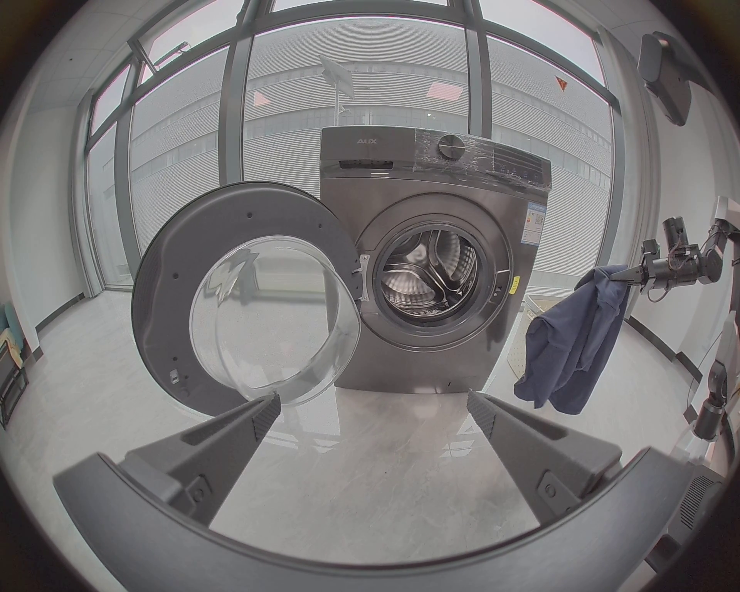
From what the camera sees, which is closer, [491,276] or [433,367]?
[491,276]

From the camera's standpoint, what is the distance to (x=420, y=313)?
67.6 centimetres

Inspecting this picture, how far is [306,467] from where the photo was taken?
0.462 meters

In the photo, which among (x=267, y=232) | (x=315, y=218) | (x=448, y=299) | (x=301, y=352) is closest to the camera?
(x=267, y=232)

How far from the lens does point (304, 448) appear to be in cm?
51.9

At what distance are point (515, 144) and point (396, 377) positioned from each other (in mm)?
1526

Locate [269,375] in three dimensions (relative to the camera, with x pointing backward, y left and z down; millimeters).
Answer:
(-351, 193, 156)

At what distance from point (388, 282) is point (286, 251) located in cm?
54.9

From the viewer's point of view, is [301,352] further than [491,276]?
No

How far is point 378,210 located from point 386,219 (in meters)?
0.031

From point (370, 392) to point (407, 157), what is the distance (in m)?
0.766

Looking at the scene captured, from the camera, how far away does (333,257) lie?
0.395m

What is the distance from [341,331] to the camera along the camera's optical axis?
1.321ft

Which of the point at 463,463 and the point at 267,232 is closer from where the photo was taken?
the point at 267,232

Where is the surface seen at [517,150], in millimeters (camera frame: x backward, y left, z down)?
(-344, -356, -349)

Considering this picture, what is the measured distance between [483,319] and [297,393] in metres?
0.538

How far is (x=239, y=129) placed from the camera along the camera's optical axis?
2.928ft

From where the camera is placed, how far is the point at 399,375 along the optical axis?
2.200ft

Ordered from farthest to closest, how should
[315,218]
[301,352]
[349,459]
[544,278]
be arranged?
[544,278], [349,459], [301,352], [315,218]

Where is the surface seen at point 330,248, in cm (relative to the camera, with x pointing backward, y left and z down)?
(-38.1, 7.5, -9.3)

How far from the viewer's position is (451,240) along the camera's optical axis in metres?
0.759

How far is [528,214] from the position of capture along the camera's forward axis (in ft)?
1.335

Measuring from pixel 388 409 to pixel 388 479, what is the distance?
251mm
